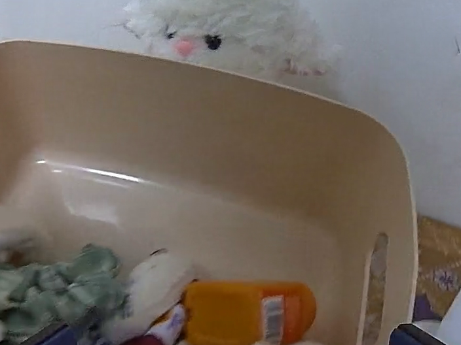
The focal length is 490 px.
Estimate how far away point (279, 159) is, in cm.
32.9
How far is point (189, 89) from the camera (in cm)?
30.3
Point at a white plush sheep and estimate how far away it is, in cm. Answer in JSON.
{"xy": [224, 18], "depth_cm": 30.0}
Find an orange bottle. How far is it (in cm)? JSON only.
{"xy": [243, 312], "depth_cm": 24.9}
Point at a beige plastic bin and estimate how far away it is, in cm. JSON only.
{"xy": [126, 97], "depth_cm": 31.5}
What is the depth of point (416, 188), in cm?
46.8
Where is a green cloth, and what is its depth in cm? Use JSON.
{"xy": [47, 286], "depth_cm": 24.8}
